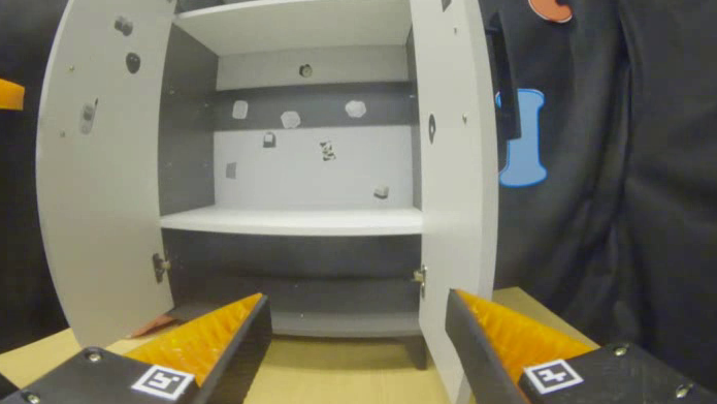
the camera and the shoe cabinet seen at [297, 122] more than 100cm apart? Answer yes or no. No
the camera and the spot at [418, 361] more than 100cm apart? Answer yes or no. No
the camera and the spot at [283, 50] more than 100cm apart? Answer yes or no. No
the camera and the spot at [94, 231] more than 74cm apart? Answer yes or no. No
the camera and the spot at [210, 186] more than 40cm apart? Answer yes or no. Yes
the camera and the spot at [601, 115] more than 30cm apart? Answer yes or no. Yes
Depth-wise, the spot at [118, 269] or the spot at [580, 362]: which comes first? The spot at [580, 362]
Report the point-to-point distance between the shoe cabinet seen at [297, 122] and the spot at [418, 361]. 64.1cm
